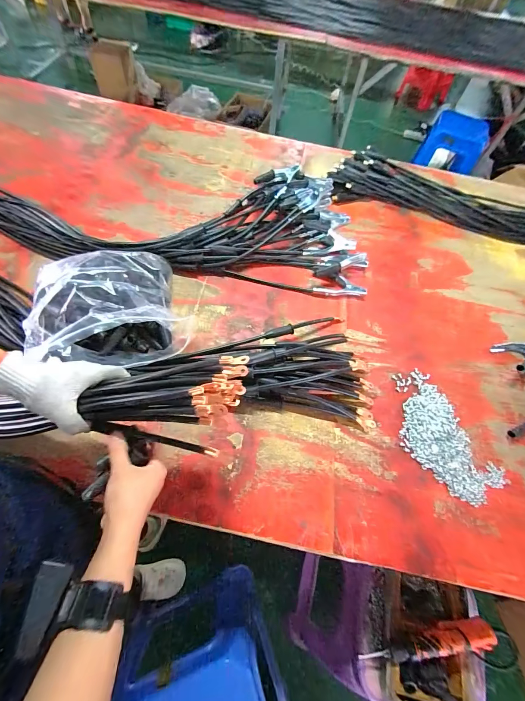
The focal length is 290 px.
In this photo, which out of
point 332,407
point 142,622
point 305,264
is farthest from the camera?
point 142,622

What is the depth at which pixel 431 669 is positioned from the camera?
63.7 centimetres

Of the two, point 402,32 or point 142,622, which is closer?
point 142,622

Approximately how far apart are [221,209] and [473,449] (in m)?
0.851

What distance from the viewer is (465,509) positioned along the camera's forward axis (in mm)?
522

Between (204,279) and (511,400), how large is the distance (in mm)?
740

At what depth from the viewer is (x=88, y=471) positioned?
1.616ft

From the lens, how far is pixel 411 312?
28.59 inches

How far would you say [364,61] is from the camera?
1.749 metres

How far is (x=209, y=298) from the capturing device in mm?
700

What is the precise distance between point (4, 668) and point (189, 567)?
38.36 inches

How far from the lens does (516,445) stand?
58.3 centimetres

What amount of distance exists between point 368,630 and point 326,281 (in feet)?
2.631

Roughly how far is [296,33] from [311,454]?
2.353 meters

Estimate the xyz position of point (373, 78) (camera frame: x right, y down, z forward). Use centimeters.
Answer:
(69.9, -171.0, 185.4)

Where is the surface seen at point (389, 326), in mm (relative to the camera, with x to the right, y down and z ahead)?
(302, -58, 701)

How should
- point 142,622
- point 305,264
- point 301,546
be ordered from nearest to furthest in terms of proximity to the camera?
point 301,546 < point 305,264 < point 142,622

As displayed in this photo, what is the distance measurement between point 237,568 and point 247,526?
75.1 centimetres

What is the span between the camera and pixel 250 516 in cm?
48.8

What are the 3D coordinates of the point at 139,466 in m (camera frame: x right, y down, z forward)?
(-0.159, 0.150, 0.381)

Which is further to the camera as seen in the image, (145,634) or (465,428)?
(145,634)

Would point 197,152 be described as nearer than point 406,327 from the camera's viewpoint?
No

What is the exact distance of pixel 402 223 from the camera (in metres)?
0.891
